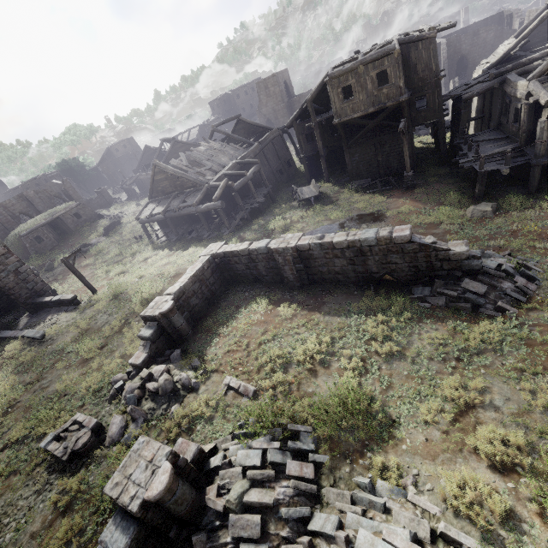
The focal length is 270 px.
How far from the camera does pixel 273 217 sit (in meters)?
23.0

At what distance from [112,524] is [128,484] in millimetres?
847

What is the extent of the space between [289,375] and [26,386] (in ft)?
43.5

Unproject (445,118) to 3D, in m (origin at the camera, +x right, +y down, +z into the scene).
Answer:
(19.73, -17.86, 31.48)

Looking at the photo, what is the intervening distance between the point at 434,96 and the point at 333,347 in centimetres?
2088

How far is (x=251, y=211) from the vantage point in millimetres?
26109

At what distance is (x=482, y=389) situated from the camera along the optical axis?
725cm

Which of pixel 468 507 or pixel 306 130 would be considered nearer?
pixel 468 507

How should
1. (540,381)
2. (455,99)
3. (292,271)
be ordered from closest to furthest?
(540,381) < (292,271) < (455,99)

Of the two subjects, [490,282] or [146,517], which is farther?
[490,282]

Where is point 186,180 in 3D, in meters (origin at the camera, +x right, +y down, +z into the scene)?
(-7.78, -8.31, 24.30)

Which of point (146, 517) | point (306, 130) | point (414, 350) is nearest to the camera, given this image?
point (146, 517)

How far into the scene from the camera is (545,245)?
11250mm

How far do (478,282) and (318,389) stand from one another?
23.4 feet

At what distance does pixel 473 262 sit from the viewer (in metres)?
10.0

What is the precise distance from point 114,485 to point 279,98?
55160 millimetres

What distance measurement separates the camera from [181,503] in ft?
21.1

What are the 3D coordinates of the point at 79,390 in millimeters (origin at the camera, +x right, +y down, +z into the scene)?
(-8753, 5214, 12312)

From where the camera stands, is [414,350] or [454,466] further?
[414,350]

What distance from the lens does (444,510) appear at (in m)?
5.43

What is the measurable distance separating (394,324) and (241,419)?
6255 mm

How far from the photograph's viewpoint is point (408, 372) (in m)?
8.48

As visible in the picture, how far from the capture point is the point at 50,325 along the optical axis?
1677cm
